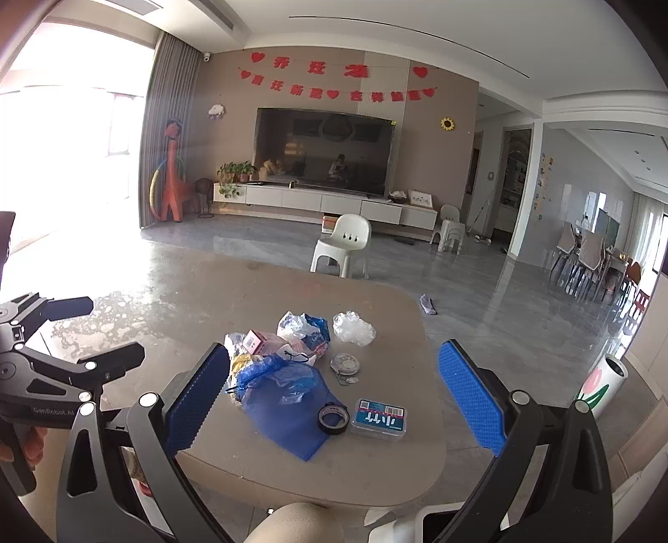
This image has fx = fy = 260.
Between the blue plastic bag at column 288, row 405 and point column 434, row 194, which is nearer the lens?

The blue plastic bag at column 288, row 405 is closer to the camera.

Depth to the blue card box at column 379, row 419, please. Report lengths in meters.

The blue card box at column 379, row 419 sits about 0.327 meters away.

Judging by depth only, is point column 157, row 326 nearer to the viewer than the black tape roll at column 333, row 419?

no

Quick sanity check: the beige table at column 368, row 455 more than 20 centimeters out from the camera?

yes

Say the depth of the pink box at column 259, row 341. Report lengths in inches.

The depth is 13.6 inches.

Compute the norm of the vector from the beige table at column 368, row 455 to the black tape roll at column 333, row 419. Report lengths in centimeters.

About 7.8 centimeters apart.

